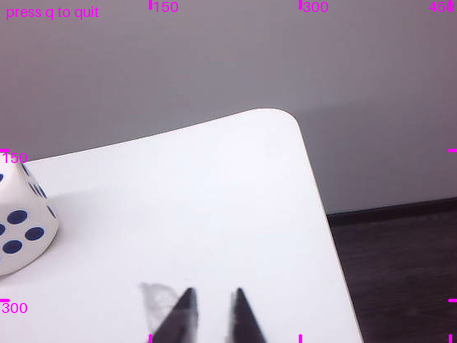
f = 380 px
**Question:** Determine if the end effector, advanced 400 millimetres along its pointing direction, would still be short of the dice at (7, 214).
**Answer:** no

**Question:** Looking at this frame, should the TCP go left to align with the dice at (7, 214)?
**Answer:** yes

